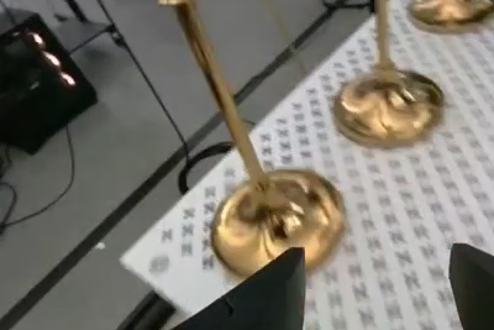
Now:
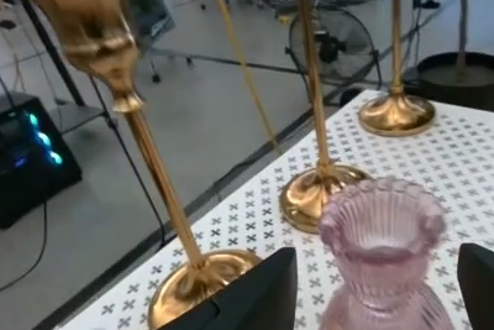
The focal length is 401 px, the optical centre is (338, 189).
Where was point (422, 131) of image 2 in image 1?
[484, 25]
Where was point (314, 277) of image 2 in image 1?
[382, 195]
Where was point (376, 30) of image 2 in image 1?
out of view
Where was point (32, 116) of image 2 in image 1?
[36, 35]
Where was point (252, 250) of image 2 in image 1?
[311, 168]
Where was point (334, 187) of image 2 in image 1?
[393, 94]
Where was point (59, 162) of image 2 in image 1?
[73, 84]
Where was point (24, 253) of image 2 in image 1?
[56, 176]
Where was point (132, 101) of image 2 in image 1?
out of view
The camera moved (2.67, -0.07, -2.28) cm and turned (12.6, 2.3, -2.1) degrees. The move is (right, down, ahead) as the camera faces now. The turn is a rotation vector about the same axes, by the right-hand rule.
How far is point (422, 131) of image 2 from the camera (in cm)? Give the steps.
In image 1: (484, 25)
Lens distortion: small
With the camera's turn undone = (484, 25) rotated by (-12.6, -2.3, 2.1) degrees = (462, 127)
Disparity in x = 462 − 422 = 40 px
Pixels from centre = 462 − 338 = 124 px
Depth = (focal length × move right − pixels from centre × move ahead) / disparity = (401 × 2.67 − 124 × (-2.28)) / 40 = (1070.67 − (-282.72)) / 40 = 1353.39 / 40 = 33.8 cm
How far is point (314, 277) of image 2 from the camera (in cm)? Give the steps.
In image 1: (382, 195)
Lens distortion: small
With the camera's turn undone = (382, 195) rotated by (-12.6, -2.3, 2.1) degrees = (365, 286)
Disparity in x = 365 − 314 = 51 px
Pixels from centre = 365 − 338 = 27 px
Depth = (focal length × move right − pixels from centre × move ahead) / disparity = (401 × 2.67 − 27 × (-2.28)) / 51 = (1070.67 − (-61.56)) / 51 = 1132.23 / 51 = 22.2 cm
